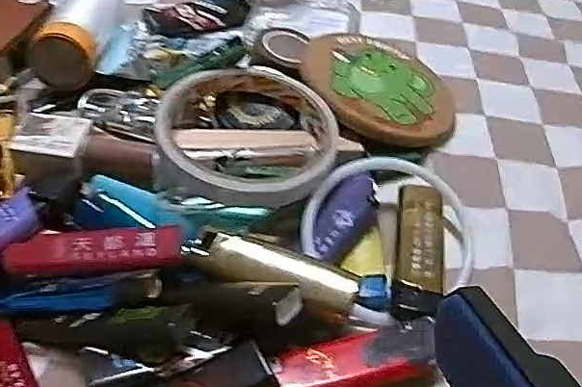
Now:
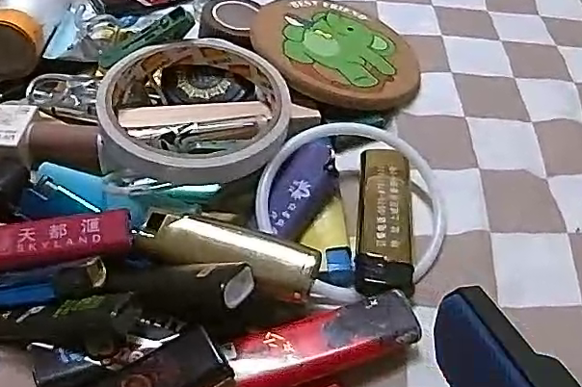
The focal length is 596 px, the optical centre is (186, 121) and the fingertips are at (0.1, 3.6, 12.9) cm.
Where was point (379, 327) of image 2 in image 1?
[412, 351]
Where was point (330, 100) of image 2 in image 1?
[372, 135]
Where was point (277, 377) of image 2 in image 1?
out of view
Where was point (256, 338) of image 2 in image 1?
[299, 354]
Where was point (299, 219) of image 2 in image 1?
[341, 246]
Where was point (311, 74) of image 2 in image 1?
[356, 109]
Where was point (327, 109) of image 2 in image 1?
[369, 143]
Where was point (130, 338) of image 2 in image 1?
[182, 348]
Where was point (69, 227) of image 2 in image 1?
[124, 240]
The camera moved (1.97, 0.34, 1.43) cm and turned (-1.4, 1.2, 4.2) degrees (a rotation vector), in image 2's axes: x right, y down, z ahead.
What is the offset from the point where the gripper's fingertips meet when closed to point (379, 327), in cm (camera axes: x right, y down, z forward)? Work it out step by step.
Match in image 1: (412, 351)
Lens distortion: too large to triangulate
Depth ≈ 19.2 cm
Right of the camera ≈ 6.7 cm
Down from the camera ≈ 7.2 cm
From the fingertips = (right, down, depth) - fingertips = (6.7, 7.2, 19.2) - (0.1, 3.6, 12.9) = (6.6, 3.6, 6.3) cm
Between the fingers? no
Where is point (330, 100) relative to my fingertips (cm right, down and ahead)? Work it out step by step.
Match in image 1: (372, 135)
Lens distortion: too large to triangulate
Depth ≈ 28.5 cm
Right of the camera = (x - centre x) × depth / focal length = (330 - 186) × 28.5 / 596 = 6.9 cm
Down from the camera = (y - centre y) × depth / focal length = (100 - 121) × 28.5 / 596 = -1.0 cm
From the fingertips = (right, down, depth) - fingertips = (6.9, -1.0, 28.5) - (0.1, 3.6, 12.9) = (6.8, -4.6, 15.6) cm
Between the fingers? no
